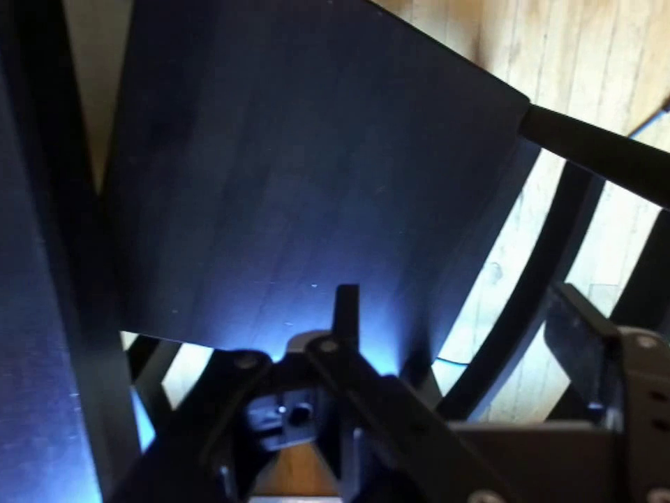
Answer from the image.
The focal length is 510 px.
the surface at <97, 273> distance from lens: 400 millimeters
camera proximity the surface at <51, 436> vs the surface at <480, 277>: the surface at <51, 436>
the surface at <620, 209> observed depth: 1089 millimeters
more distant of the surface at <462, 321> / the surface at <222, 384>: the surface at <462, 321>
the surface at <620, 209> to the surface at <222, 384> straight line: 1182 millimeters
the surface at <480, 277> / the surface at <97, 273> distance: 920 millimeters
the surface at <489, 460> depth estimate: 88 millimeters
